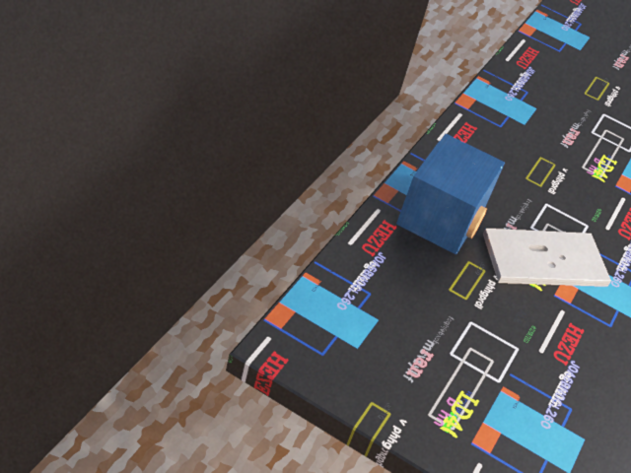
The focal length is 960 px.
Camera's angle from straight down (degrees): 45
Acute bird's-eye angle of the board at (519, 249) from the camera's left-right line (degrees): 7
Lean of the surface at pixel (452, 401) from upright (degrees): 90
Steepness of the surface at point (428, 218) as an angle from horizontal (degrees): 90
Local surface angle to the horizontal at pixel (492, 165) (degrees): 0
